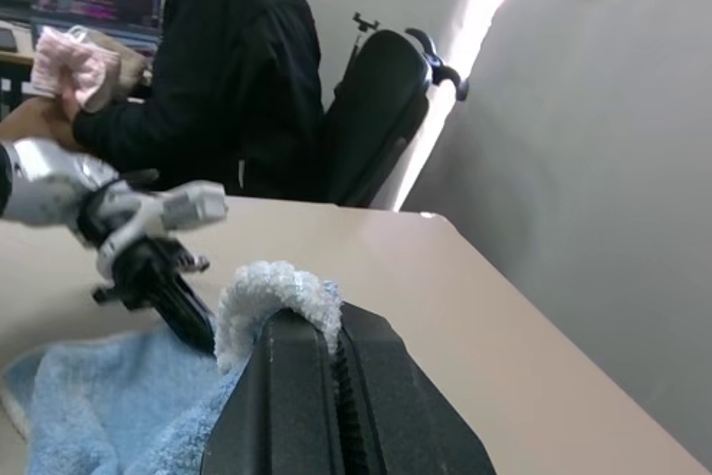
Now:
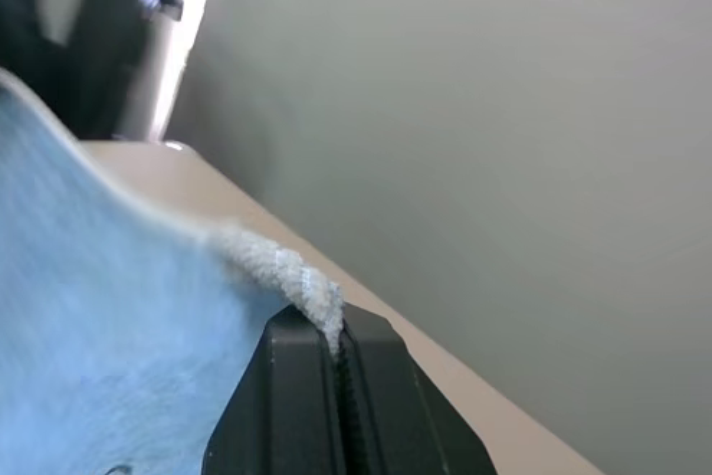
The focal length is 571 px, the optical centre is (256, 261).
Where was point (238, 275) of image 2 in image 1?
moved
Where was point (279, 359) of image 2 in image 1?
on the gripper
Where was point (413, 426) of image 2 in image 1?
on the gripper
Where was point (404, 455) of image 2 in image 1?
on the gripper
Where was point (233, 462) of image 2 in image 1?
on the gripper
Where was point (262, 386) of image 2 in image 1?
on the gripper
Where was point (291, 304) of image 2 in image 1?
on the gripper
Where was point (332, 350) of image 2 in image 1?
on the gripper
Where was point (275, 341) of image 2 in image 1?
on the gripper
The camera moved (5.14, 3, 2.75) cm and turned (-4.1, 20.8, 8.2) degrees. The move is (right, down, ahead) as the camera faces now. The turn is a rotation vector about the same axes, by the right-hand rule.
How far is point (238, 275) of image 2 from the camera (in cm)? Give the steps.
Same point in image 1: it moved, so can't triangulate
Depth by eye: about 10.2 cm
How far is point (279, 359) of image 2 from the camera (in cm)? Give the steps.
Same point in image 1: it moves with the camera, so can't triangulate
Depth by eye: about 7.4 cm
